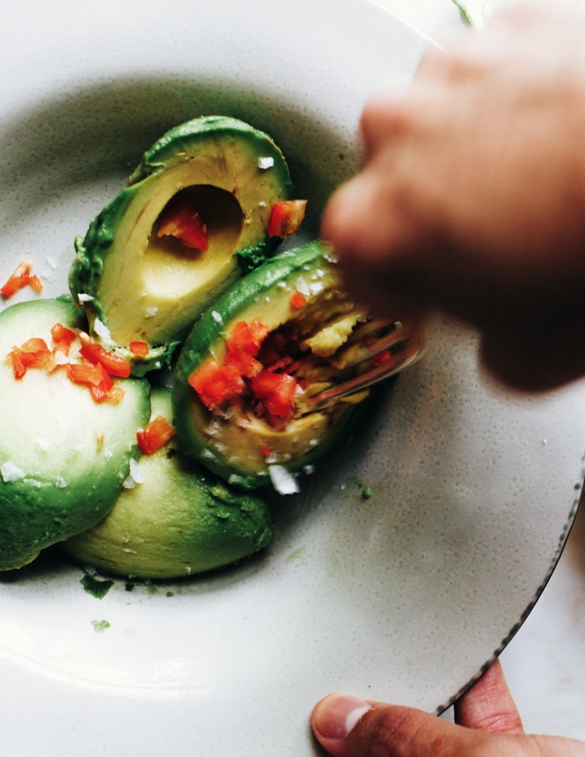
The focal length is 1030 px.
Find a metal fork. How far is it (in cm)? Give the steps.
Position in the image: (371, 358)
Endpoints: (303, 407), (420, 322)
Span in the image = √((420 - 303)² + (407 - 322)²) = 145 px
True span ≈ 5.2 cm
Distance from the camera = focal length × true span / span in the image = 1030 × 5.2 / 145 = 36.9 cm
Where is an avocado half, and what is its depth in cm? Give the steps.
Position in the image: (160, 261)
Endpoints: (100, 339), (257, 130)
Span in the image = √((257 - 100)² + (339 - 130)²) = 261 px
True span ≈ 9.4 cm
Distance from the camera = focal length × true span / span in the image = 1030 × 9.4 / 261 = 37.1 cm
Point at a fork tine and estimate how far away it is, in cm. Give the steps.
Position in the image: (374, 341)
Endpoints: (335, 359), (416, 322)
Span in the image = √((416 - 335)² + (359 - 322)²) = 89 px
True span ≈ 3.2 cm
Distance from the camera = focal length × true span / span in the image = 1030 × 3.2 / 89 = 37.0 cm
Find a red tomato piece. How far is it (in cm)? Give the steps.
Position in the image: (217, 382)
Endpoints: (190, 384), (243, 381)
Span in the image = √((243 - 190)² + (384 - 381)²) = 53 px
True span ≈ 1.9 cm
Distance from the camera = focal length × true span / span in the image = 1030 × 1.9 / 53 = 36.9 cm
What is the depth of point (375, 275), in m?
0.27
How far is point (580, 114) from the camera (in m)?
0.24
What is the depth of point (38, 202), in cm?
40.4
